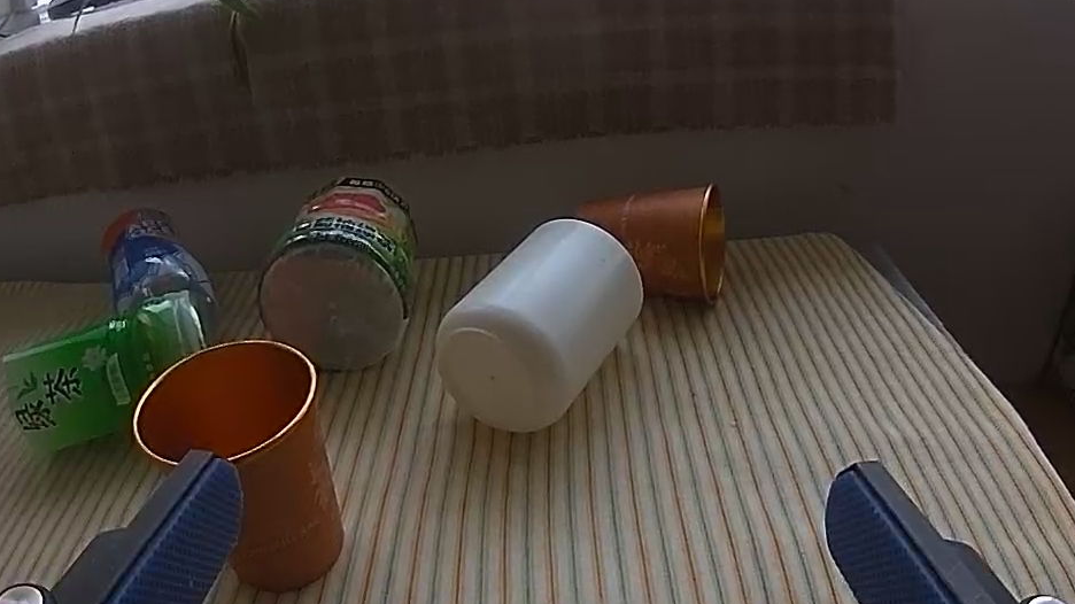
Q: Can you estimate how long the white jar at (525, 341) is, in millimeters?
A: 117 mm
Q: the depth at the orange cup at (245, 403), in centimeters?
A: 27.5 cm
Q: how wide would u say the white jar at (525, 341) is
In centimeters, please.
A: 6.9 cm
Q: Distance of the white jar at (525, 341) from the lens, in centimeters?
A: 31.0 cm
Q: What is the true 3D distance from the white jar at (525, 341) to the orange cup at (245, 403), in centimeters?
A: 12.5 cm
